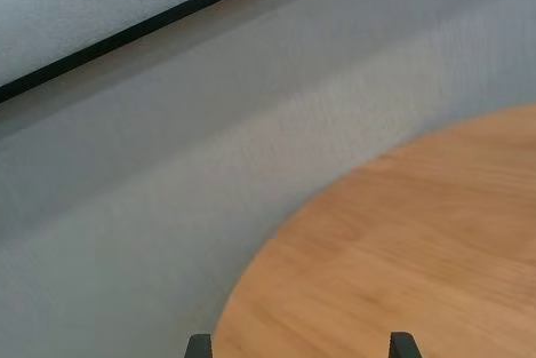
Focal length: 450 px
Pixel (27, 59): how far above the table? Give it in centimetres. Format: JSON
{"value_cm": 26.3}
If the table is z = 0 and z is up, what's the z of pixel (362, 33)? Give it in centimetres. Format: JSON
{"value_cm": 14.7}
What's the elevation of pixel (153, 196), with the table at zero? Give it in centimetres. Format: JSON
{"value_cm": 9.3}
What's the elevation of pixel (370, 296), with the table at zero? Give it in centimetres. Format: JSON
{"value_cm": 0.0}
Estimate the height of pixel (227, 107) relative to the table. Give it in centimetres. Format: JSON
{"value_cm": 14.1}
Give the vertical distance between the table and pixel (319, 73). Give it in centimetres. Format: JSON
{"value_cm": 12.9}
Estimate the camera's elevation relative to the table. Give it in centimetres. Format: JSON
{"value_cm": 25.6}
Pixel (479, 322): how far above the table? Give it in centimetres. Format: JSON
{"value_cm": 0.0}
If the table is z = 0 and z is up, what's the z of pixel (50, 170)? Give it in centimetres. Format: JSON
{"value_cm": 16.7}
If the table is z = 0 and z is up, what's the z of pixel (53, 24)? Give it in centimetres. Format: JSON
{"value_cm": 27.8}
